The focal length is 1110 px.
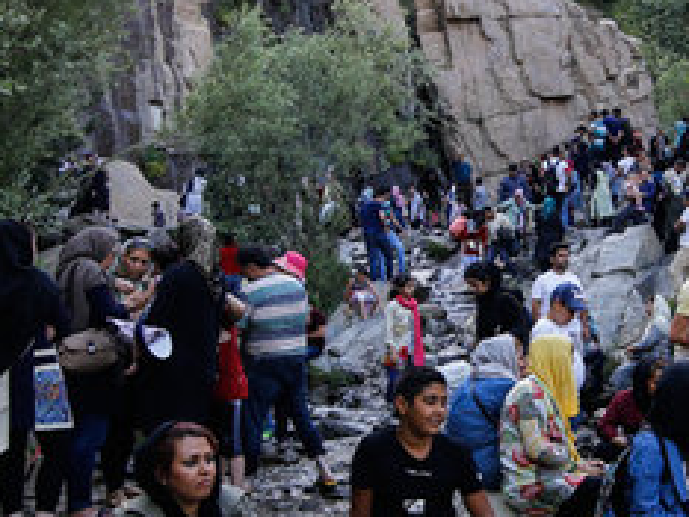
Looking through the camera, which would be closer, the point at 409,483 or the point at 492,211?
the point at 409,483

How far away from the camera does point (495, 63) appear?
134ft

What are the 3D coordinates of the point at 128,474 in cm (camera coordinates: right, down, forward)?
(-165, 171, 905)

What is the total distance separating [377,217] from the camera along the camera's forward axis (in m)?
19.8

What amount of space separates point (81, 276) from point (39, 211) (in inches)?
336

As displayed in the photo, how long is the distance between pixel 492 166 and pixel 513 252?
16079mm

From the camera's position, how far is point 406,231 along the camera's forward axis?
29.1 meters

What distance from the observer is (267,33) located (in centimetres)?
3578

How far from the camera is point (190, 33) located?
34.3 m

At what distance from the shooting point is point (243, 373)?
839 cm

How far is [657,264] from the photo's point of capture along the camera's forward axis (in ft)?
59.5

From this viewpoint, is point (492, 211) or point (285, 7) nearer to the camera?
point (492, 211)

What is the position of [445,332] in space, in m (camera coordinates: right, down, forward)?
(1.66, 1.21, 18.11)

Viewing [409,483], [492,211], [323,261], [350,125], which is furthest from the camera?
[350,125]

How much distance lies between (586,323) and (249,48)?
19346 mm

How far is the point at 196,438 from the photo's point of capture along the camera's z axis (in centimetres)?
446

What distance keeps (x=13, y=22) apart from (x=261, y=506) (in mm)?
7506

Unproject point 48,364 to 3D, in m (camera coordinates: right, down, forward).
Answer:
(-1.74, 0.66, 7.09)

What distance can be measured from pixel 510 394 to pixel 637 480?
1.36m

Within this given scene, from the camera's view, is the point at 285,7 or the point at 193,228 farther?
the point at 285,7

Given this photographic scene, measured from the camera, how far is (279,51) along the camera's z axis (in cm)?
3089

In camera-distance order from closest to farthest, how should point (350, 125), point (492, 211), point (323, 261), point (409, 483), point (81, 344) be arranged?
point (409, 483), point (81, 344), point (323, 261), point (492, 211), point (350, 125)

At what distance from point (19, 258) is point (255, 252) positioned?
177 cm
